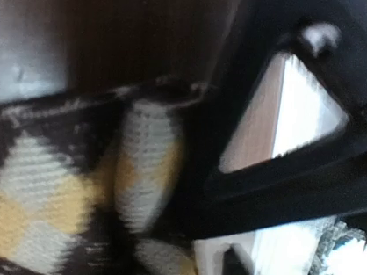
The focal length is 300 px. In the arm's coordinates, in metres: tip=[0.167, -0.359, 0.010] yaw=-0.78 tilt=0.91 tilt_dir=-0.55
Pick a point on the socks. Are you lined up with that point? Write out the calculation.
Socks: at (146, 165)
Where the gripper would land, going straight down: (158, 241)
Offset right in the image ≈ -0.020 m
Offset up in the image ≈ 0.044 m
Image right, in the arm's axes = (cos(yaw), sin(yaw)) = (cos(-0.78), sin(-0.78)) = (0.711, -0.703)
Image up, in the arm's axes = (-sin(yaw), cos(yaw)) = (0.703, 0.711)
Move = offset right · image right + offset up · image up = -0.020 · (0.711, -0.703) + 0.044 · (0.703, 0.711) = (0.017, 0.045) m
Target = tip + move = (0.167, -0.359) + (0.017, 0.045) = (0.184, -0.314) m
Length of the move = √(0.017² + 0.045²) = 0.048 m
Lined up (within 0.02 m)? 0.048 ≥ 0.02, so no
